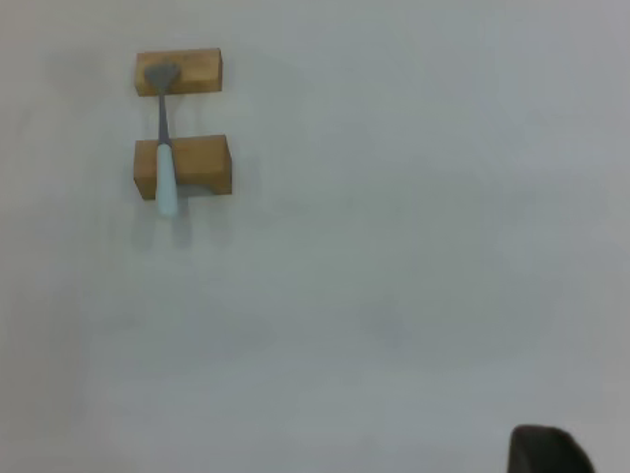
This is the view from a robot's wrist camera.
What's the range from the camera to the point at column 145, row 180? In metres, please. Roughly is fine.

roughly 0.55 m

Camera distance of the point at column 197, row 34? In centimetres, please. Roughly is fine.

roughly 64 cm

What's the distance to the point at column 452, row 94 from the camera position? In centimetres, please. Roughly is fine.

roughly 60 cm

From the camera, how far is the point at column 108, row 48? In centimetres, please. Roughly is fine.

roughly 63 cm

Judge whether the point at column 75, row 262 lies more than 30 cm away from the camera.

yes

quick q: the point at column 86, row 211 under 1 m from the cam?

yes

